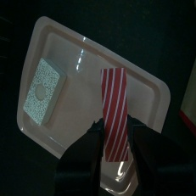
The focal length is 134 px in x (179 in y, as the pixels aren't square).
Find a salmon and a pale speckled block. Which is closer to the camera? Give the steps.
Salmon: at (113, 113), depth ≈ 13.2 cm
Pale speckled block: at (42, 87), depth ≈ 19.6 cm
Compare the depths: 13.2 < 19.6
Closer to the camera: salmon
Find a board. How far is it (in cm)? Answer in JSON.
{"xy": [68, 51], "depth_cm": 20.6}
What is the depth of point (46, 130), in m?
0.227
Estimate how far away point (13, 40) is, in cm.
22.6
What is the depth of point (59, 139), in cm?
22.3
